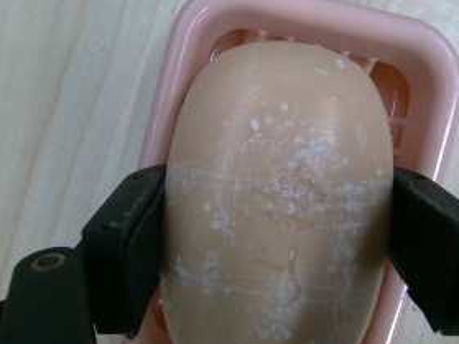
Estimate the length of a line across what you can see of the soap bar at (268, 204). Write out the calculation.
Actual size ~ 5.2 cm
Endpoints: (166, 199), (389, 210)
Apparent size = sqrt((389 - 166)**2 + (210 - 199)**2) = 223 px
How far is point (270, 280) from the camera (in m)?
0.08
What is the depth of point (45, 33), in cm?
13.4
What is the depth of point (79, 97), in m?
0.14
